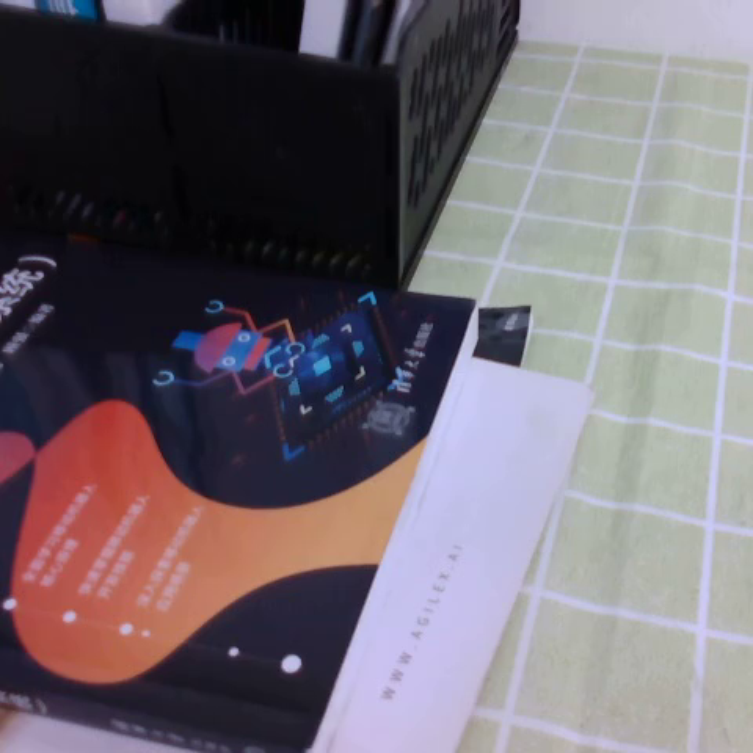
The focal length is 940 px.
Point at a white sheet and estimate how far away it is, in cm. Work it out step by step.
Pixel: (472, 520)
Edge pixels: (394, 530), (523, 577)
Size in pixels = sqrt((523 - 394)^2 + (577 - 530)^2) = 137 px
Physical size ≈ 4.1 cm
Distance from the camera = focal length * physical size / size in pixels = 940 * 4.1 / 137 = 28.1 cm
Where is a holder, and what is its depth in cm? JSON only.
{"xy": [237, 141], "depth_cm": 33.5}
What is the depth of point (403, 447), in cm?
29.1
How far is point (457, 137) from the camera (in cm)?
43.8
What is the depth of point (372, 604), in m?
0.256
